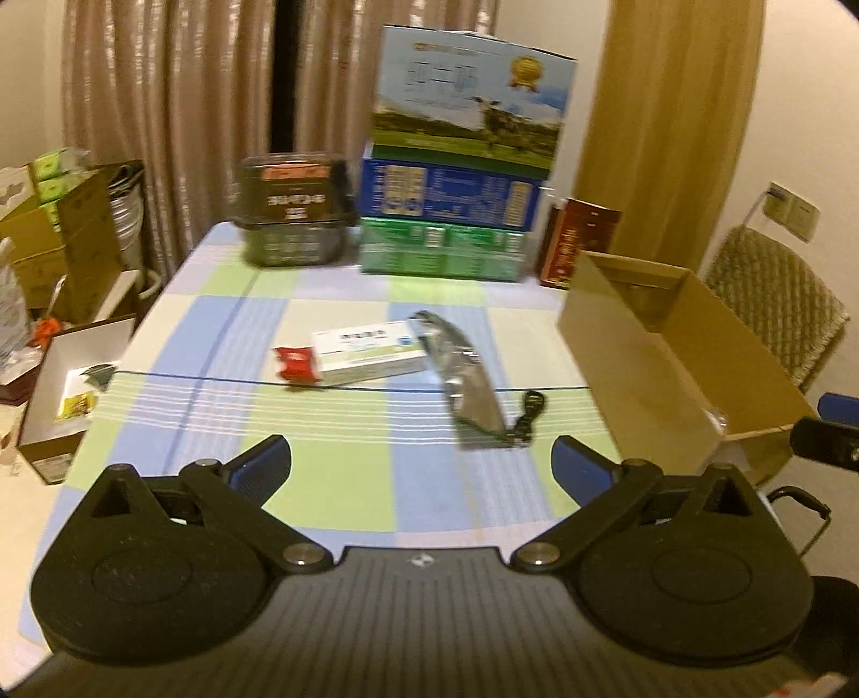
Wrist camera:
Please identify which of the silver foil pouch and the dark basket is nearest the camera. -> the silver foil pouch
0.9 inches wide hole, the small red packet pass or not
Answer yes or no. -> no
hey which is further back, the small red packet or the open cardboard box -> the open cardboard box
